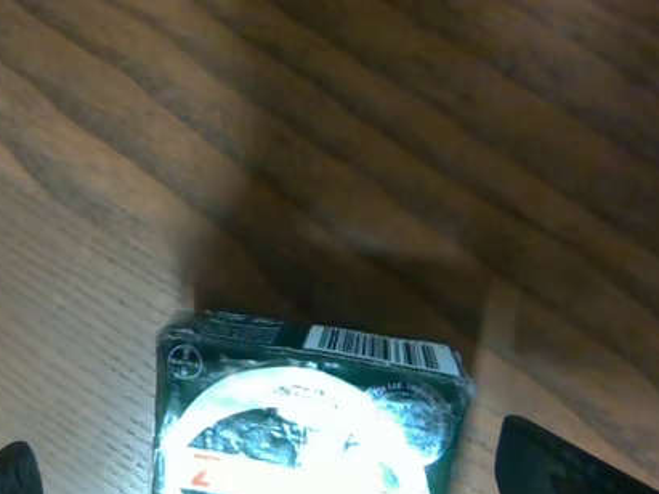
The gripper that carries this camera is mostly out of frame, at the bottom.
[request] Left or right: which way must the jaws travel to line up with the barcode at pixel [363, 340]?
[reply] Right
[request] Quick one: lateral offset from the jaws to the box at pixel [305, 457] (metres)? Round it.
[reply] 0.01 m to the right
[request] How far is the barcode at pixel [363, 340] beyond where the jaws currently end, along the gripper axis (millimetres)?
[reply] 25 mm
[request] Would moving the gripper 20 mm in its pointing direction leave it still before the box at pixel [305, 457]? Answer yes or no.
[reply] No
